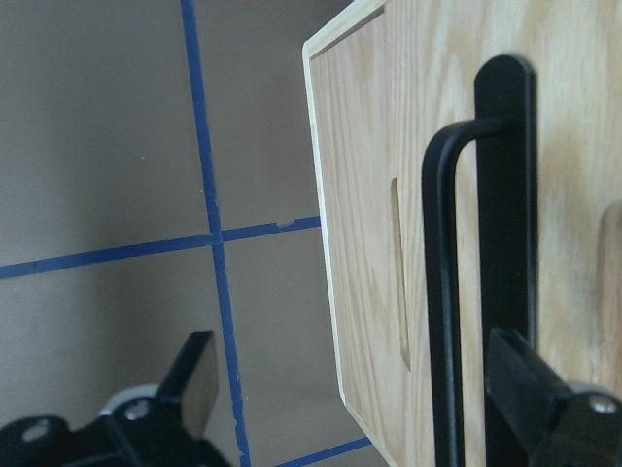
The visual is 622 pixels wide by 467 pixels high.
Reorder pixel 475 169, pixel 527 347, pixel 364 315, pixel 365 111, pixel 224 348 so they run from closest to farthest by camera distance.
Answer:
pixel 527 347, pixel 475 169, pixel 365 111, pixel 364 315, pixel 224 348

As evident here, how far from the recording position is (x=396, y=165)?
261 mm

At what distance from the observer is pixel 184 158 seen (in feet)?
1.151

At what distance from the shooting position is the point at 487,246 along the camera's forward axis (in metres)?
0.184

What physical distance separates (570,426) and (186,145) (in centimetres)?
31.8

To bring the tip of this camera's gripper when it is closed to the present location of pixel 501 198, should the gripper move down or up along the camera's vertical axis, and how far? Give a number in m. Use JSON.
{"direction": "up", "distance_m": 0.051}

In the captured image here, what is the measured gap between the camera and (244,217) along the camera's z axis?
1.227 ft

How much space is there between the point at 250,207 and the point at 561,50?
26.4 centimetres

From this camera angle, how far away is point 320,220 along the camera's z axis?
0.397 metres

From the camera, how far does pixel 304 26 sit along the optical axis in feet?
1.193

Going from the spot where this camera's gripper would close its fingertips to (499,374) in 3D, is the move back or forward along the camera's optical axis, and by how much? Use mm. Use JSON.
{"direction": "back", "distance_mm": 23}

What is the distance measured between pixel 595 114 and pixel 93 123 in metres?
0.311

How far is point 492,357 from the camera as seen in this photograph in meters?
0.141

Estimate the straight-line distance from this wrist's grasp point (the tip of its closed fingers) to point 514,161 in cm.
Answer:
8.9

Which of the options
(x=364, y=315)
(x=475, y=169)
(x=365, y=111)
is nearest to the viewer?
(x=475, y=169)

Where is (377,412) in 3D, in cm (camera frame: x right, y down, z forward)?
(4.6, 14.1, 35.5)

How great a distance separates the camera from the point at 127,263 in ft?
1.149

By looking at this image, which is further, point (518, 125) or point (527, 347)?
point (518, 125)

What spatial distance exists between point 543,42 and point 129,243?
0.993 ft

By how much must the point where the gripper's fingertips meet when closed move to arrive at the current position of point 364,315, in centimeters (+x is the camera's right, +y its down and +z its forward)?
(2.4, 2.6, 19.3)

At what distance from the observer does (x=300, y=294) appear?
0.402 m

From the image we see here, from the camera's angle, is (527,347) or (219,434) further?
(219,434)

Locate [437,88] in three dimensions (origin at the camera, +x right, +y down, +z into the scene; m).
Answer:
(0.054, -0.066, 0.208)

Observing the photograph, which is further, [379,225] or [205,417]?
[379,225]

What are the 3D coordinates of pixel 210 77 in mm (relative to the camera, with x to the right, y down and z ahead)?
(-83, -118, 347)

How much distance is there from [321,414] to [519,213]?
0.326 metres

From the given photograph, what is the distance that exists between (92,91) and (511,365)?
12.66 inches
